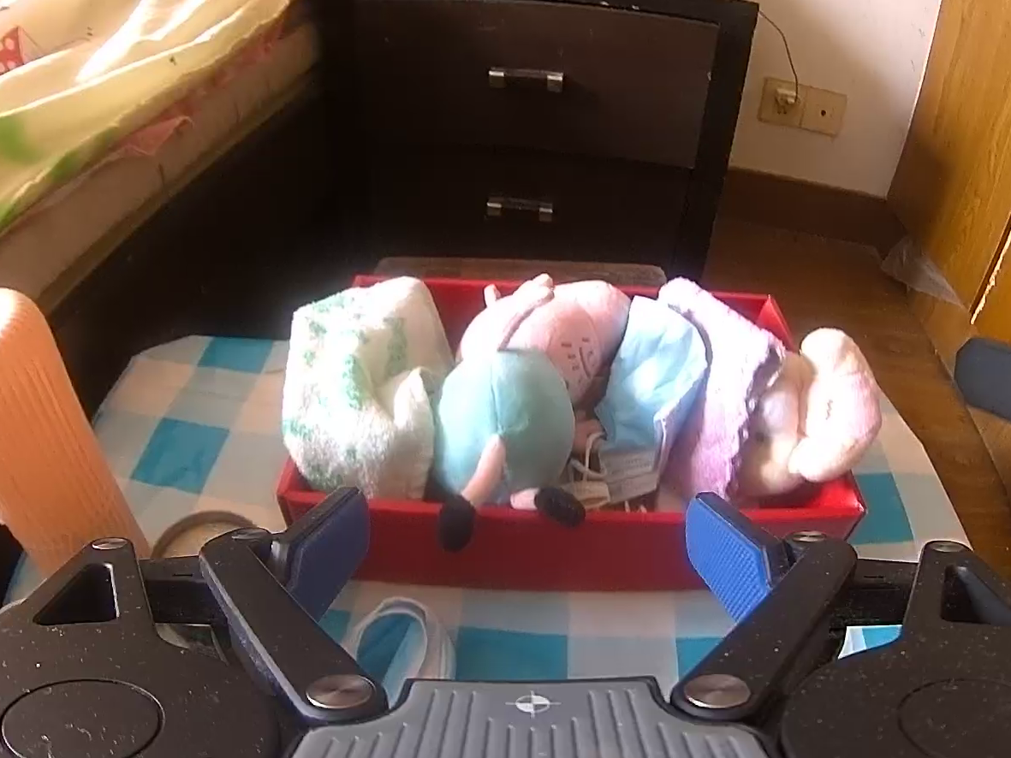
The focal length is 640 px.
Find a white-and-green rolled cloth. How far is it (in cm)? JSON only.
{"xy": [354, 386], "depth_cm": 29.2}
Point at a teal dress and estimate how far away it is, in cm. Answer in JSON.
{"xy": [526, 394], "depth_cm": 29.1}
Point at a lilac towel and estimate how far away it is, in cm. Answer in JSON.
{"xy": [731, 394], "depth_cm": 30.2}
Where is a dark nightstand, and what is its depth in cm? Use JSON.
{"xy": [534, 103], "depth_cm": 75.0}
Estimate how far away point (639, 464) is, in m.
0.345
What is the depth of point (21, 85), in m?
0.363
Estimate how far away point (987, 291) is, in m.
0.781
